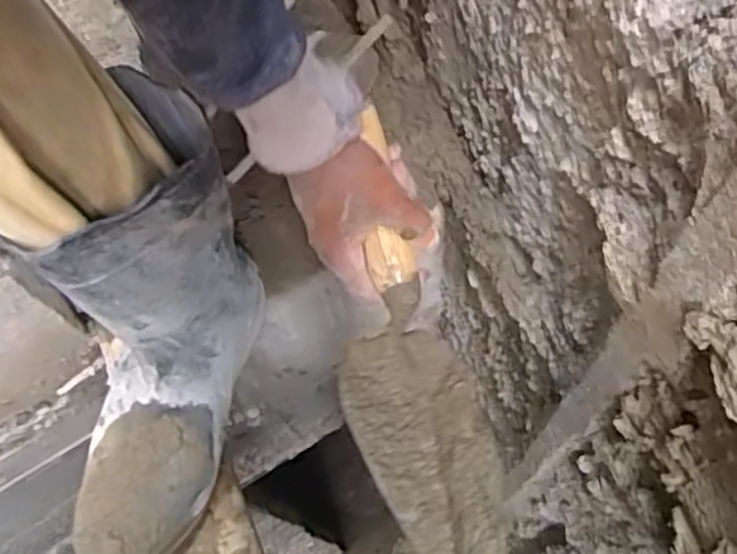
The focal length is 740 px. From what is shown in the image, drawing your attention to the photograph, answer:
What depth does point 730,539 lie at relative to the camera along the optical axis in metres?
0.480

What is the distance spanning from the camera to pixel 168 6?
36.8 centimetres

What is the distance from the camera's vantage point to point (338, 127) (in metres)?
0.429

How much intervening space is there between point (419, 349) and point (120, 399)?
0.779 feet

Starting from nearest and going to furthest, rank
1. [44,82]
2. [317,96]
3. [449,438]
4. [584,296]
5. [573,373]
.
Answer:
1. [44,82]
2. [317,96]
3. [449,438]
4. [584,296]
5. [573,373]

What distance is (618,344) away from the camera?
50.2 cm

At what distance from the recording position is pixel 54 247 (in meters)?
0.402

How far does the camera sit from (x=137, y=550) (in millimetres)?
511

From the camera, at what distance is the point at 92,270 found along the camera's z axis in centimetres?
42.4

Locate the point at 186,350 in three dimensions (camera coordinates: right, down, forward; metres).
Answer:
(-0.126, 0.052, 0.521)

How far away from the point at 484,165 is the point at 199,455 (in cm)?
36.0

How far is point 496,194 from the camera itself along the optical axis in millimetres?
696

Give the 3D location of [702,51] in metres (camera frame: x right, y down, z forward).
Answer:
(0.149, -0.101, 0.322)

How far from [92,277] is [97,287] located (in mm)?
11

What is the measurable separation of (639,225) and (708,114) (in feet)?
0.401

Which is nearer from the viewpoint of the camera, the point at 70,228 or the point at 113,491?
the point at 70,228

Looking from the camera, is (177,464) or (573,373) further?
(573,373)

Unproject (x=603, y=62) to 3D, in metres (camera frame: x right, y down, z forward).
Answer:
(0.134, -0.122, 0.414)

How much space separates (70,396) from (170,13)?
0.441 metres

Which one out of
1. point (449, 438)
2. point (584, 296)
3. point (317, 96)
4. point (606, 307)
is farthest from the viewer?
point (584, 296)

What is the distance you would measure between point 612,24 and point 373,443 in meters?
0.278

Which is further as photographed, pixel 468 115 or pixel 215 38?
pixel 468 115

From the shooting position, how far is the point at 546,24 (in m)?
0.464
